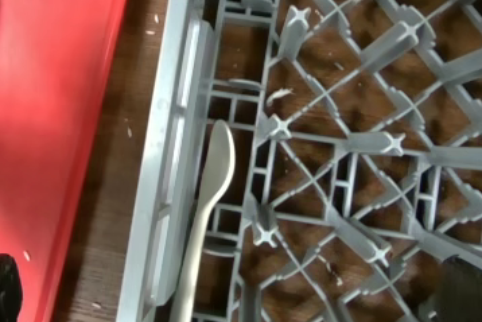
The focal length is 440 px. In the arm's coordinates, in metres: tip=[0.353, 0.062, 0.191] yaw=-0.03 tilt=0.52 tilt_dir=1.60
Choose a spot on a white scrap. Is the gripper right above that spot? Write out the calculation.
White scrap: at (283, 92)
Where the gripper would land: (238, 196)
Offset right in the image ≈ 0.029 m
Offset up in the image ≈ 0.070 m
Image right, in the arm's axes = (cos(yaw), sin(yaw)) = (cos(-0.03), sin(-0.03)) = (1.000, -0.030)
Image up, in the arm's axes = (-sin(yaw), cos(yaw)) = (0.030, 1.000)
Move = offset right × image right + offset up × image up = 0.029 × (1.000, -0.030) + 0.070 × (0.030, 1.000) = (0.031, 0.069) m
Target = tip + move = (0.353, 0.062) + (0.031, 0.069) = (0.384, 0.131) m
Distance to move = √(0.031² + 0.069²) = 0.076 m
Lined up (within 0.02 m)? 0.076 ≥ 0.02, so no
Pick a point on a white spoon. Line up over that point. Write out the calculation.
White spoon: at (218, 171)
Where the gripper would land: (238, 196)
Offset right in the image ≈ -0.013 m
Offset up in the image ≈ 0.017 m
Image right, in the arm's axes = (cos(yaw), sin(yaw)) = (cos(-0.03), sin(-0.03)) = (1.000, -0.030)
Image up, in the arm's axes = (-sin(yaw), cos(yaw)) = (0.030, 1.000)
Move = offset right × image right + offset up × image up = -0.013 × (1.000, -0.030) + 0.017 × (0.030, 1.000) = (-0.012, 0.017) m
Target = tip + move = (0.353, 0.062) + (-0.012, 0.017) = (0.341, 0.079) m
Distance to move = √((-0.012)² + 0.017²) = 0.021 m
Already lined up (within 0.02 m)? 0.021 ≥ 0.02, so no
